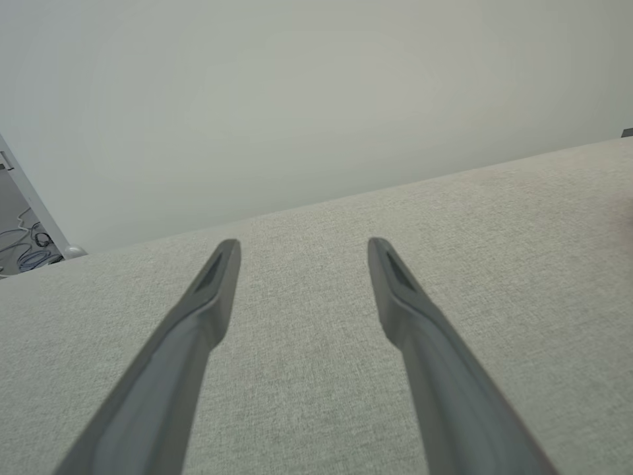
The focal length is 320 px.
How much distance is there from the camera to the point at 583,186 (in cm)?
35.7

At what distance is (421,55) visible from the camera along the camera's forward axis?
0.530 m

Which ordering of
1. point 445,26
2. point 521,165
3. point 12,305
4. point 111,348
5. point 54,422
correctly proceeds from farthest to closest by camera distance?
point 445,26
point 521,165
point 12,305
point 111,348
point 54,422

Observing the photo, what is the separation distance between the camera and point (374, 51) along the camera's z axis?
51.7 centimetres

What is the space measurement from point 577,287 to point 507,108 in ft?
1.601

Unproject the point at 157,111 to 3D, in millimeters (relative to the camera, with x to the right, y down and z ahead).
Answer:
(-269, -215, 517)

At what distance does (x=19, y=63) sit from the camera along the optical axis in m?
0.445

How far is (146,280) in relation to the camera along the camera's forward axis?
1.007 ft

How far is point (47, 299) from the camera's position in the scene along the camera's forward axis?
306 mm

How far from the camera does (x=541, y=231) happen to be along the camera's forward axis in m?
0.294

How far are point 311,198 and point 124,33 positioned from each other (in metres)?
0.416

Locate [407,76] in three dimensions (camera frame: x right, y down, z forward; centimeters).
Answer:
(15.6, -27.4, 54.6)

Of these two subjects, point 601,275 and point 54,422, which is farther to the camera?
point 601,275

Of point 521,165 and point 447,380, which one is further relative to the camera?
point 521,165

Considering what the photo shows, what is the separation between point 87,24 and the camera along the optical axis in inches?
17.08

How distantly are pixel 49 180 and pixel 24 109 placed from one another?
131 millimetres

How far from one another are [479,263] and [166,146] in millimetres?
524
